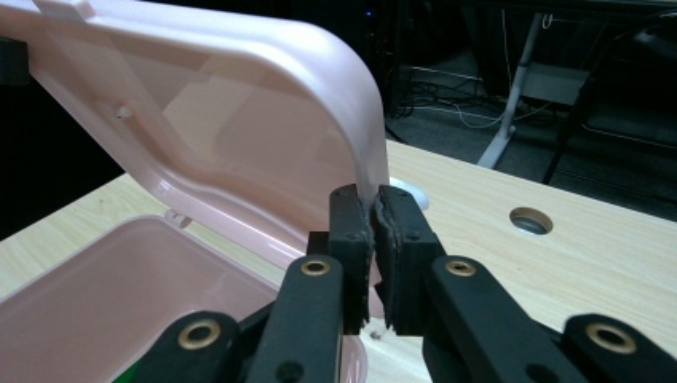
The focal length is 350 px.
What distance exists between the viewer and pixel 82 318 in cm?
25.7

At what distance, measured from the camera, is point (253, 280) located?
0.23 metres

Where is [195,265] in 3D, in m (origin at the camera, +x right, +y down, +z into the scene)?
(-0.112, 0.059, 0.273)

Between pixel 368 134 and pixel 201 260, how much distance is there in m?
0.21

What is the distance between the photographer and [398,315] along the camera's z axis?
0.244 ft

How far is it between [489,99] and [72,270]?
217.6cm

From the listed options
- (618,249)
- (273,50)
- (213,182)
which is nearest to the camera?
(273,50)

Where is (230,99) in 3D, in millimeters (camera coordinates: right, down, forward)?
(-50, -43, 162)

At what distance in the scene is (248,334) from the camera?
61 mm

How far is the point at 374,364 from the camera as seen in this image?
30.1cm

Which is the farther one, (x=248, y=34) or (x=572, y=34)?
(x=572, y=34)

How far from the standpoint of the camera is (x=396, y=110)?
6.518 ft

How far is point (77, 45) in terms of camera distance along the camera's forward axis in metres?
0.17

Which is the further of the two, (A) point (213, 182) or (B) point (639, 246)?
(B) point (639, 246)

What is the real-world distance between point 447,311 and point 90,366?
32.8 centimetres

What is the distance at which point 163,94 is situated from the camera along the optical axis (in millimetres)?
184

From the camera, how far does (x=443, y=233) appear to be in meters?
0.42

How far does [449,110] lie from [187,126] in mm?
2002

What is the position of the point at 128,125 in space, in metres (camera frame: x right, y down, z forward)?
(-0.129, -0.041, 0.212)

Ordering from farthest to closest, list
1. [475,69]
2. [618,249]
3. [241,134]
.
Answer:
1. [475,69]
2. [618,249]
3. [241,134]

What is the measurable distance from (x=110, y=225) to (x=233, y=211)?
0.32m

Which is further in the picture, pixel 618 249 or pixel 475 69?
pixel 475 69

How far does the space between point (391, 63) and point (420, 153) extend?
1547 mm
